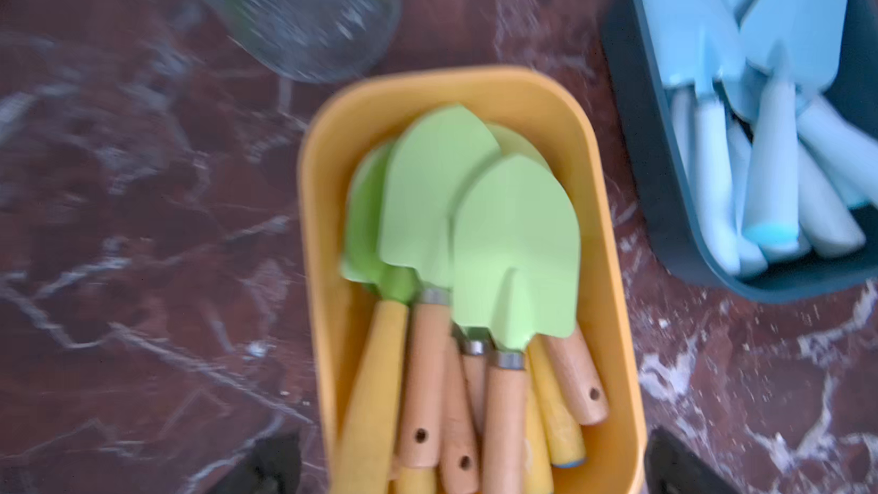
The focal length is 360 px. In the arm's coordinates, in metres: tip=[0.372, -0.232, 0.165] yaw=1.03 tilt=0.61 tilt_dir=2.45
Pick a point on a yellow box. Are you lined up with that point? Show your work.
Yellow box: pixel (516, 98)
Going straight down, the gripper lands at: (450, 367)
Gap right in the picture ≈ 0.039 m
Gap up in the picture ≈ 0.149 m
Picture right, in the arm's axes = (cos(yaw), sin(yaw)) = (cos(1.03), sin(1.03)) = (0.515, 0.857)
Picture up, in the arm's axes = (-sin(yaw), cos(yaw)) = (-0.857, 0.515)
Move = gap right * picture right + gap up * picture up = 0.039 * (0.515, 0.857) + 0.149 * (-0.857, 0.515) = (-0.108, 0.110) m
New position = tip + move = (0.372, -0.232) + (-0.108, 0.110) = (0.264, -0.122) m
Distance to move = sqrt((-0.108)^2 + 0.110^2) = 0.154 m
Lined up (within 0.02 m)? 0.154 >= 0.02, so no
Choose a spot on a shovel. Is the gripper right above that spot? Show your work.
Shovel: pixel (516, 225)
Going straight down, the gripper lands at: (450, 367)
Gap right in the picture ≈ 0.038 m
Gap up in the picture ≈ 0.077 m
Picture right, in the arm's axes = (cos(yaw), sin(yaw)) = (cos(1.03), sin(1.03)) = (0.515, 0.857)
Picture up, in the arm's axes = (-sin(yaw), cos(yaw)) = (-0.857, 0.515)
Move = gap right * picture right + gap up * picture up = 0.038 * (0.515, 0.857) + 0.077 * (-0.857, 0.515) = (-0.046, 0.072) m
New position = tip + move = (0.372, -0.232) + (-0.046, 0.072) = (0.326, -0.160) m
Distance to move = sqrt((-0.046)^2 + 0.072^2) = 0.085 m
Lined up (within 0.02 m)? 0.085 >= 0.02, so no
